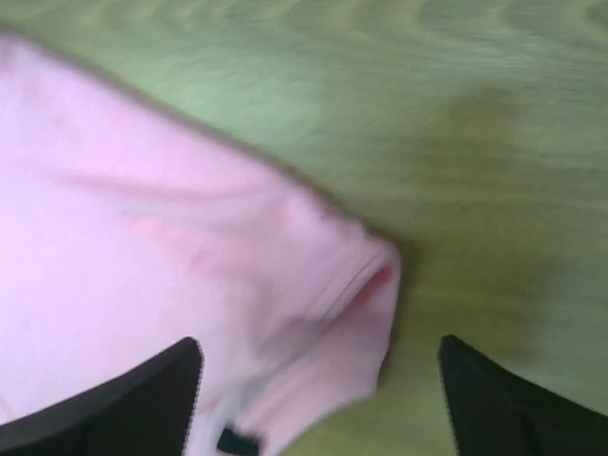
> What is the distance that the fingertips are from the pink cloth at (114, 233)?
Approx. 108 mm
